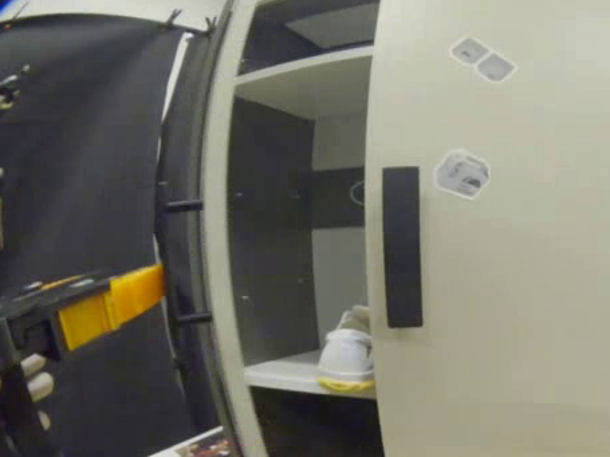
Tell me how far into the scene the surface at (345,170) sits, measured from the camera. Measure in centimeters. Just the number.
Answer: 76.5
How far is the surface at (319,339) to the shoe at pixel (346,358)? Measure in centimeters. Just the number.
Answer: 34.3
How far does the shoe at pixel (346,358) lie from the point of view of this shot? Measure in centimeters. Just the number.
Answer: 43.9
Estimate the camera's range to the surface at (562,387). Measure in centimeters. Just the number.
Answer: 32.0
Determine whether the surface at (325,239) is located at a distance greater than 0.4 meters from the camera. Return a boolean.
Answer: True
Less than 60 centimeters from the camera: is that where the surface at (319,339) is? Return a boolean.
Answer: False
